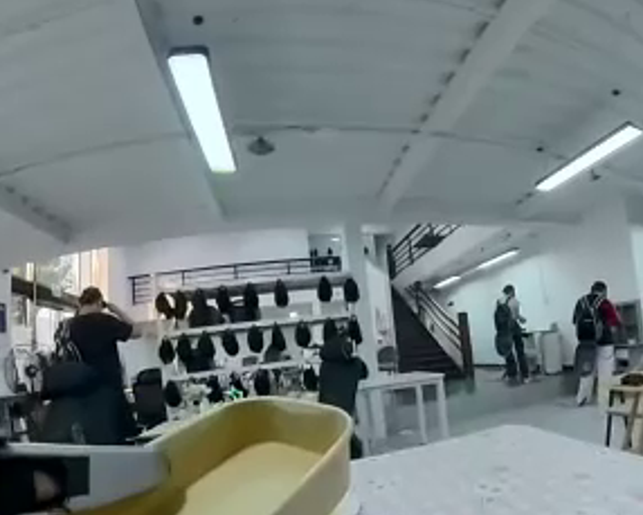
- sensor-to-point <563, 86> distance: 2.31 metres
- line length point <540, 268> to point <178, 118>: 5.05 metres
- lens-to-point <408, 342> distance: 5.49 metres
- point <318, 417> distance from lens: 0.22 metres
